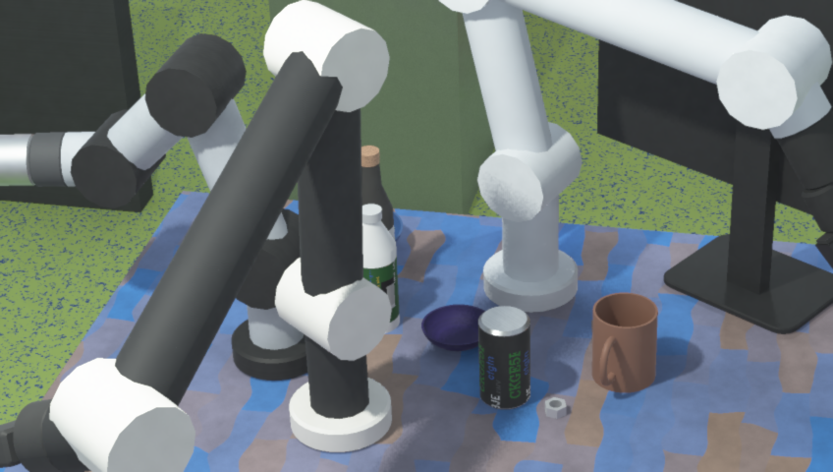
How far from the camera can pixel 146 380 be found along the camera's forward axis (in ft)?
5.697

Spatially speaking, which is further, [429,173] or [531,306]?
[429,173]

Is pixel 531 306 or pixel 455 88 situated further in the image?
pixel 455 88

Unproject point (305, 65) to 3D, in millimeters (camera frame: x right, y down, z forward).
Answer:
(-122, -189, 1996)

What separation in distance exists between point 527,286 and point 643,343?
24.9 cm

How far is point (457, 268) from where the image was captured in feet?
8.607

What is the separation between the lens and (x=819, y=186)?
2181 mm

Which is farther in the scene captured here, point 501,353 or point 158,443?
point 501,353

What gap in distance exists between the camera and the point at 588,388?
7.742ft

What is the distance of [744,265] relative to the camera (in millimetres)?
2516

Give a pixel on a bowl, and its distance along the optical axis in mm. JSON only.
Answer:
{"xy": [453, 326], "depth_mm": 2487}

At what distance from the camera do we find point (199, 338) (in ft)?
5.872

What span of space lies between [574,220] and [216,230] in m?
2.306

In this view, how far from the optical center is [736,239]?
2.506 metres

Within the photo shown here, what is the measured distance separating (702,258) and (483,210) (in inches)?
61.23

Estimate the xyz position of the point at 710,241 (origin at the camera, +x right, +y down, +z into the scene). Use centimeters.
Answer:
(43.2, 0.8, 264.4)

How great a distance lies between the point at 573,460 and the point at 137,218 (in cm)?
212.9

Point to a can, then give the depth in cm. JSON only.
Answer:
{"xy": [504, 357], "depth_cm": 228.0}

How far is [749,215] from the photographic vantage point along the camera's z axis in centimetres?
247.0
